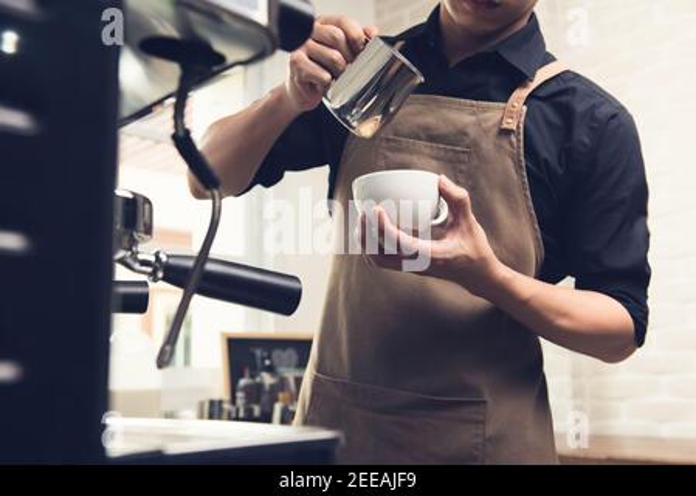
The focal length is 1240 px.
the rolled-up sleeve seen at (x=611, y=219) z distance from camera: 1.67 m
point (x=33, y=220) z distance from camera: 0.94 m
point (x=537, y=225) z distance from camera: 1.71 m
the white coffee cup z distance from camera: 1.46 m
the steam wand z distance from camera: 1.14 m
the beige apron z distance from camera: 1.67 m
viewer distance to the apron pocket seen at (x=397, y=423): 1.64 m
